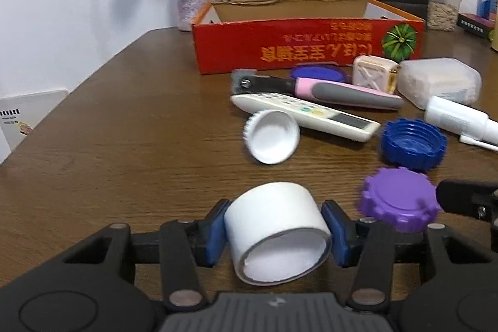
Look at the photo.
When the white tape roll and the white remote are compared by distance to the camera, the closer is the white tape roll.
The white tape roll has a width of 39 mm.
